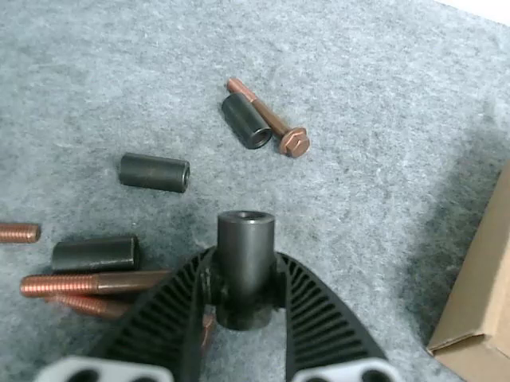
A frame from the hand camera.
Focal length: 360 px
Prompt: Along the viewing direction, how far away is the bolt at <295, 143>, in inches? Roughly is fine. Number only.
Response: 8

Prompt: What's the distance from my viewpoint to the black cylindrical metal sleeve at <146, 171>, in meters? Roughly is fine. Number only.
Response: 0.18

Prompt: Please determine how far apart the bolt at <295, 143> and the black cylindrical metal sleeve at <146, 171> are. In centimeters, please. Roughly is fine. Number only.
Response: 8

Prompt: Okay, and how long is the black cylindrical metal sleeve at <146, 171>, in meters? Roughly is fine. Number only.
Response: 0.03

